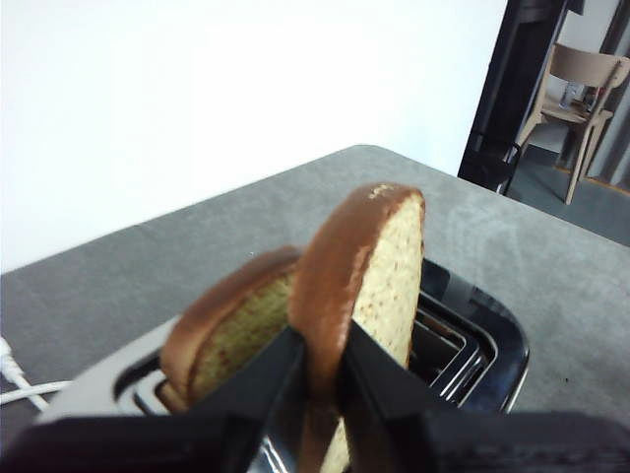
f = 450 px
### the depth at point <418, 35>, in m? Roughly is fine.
Around 0.97 m.

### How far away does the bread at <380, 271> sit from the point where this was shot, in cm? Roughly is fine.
Roughly 14 cm from the viewpoint.

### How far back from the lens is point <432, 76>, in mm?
Point <432, 76> sits about 1099 mm away.

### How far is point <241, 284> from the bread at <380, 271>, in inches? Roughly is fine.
3 in or so.

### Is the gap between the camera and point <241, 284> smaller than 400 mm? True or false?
true

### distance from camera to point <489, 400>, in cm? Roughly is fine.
Approximately 22 cm.

